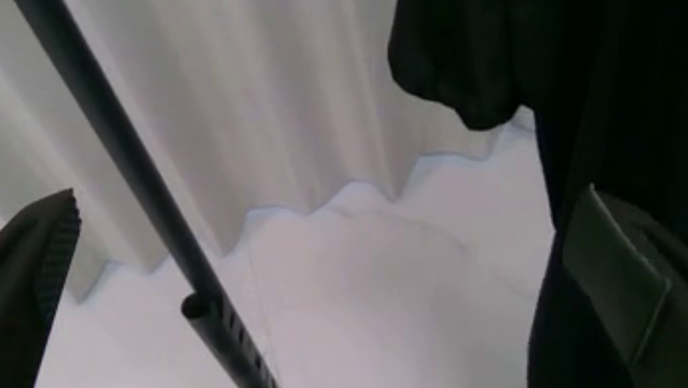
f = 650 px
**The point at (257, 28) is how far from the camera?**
About 112.9 cm.

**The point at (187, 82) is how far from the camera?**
About 117.7 cm.

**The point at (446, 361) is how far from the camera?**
About 117.7 cm.

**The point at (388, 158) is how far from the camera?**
About 139.8 cm.

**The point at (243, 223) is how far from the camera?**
About 145.7 cm.

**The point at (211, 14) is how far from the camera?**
About 109.2 cm.

